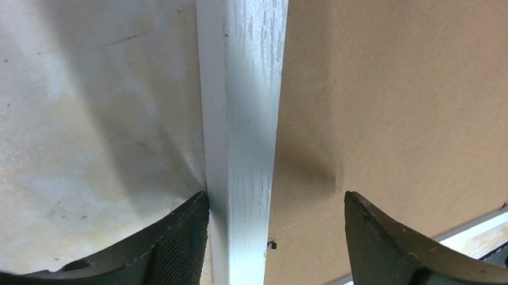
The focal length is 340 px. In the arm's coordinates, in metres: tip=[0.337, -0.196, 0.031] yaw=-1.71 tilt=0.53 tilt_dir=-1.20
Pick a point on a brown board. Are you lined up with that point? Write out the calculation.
Brown board: at (444, 117)
Going straight down, the gripper lands at: (277, 199)
Error right in the picture ≈ 0.097 m
Error up in the picture ≈ 0.017 m
Picture right, in the arm's axes = (cos(yaw), sin(yaw)) = (cos(-1.71), sin(-1.71)) = (-0.139, -0.990)
Picture up, in the arm's axes = (-sin(yaw), cos(yaw)) = (0.990, -0.139)
Move = error right * picture right + error up * picture up = 0.097 * (-0.139, -0.990) + 0.017 * (0.990, -0.139) = (0.003, -0.098) m
Target = tip + move = (0.337, -0.196) + (0.003, -0.098) = (0.340, -0.294) m
Distance to move = sqrt(0.003^2 + (-0.098)^2) = 0.098 m
Lined up (within 0.02 m)? 0.098 >= 0.02, so no
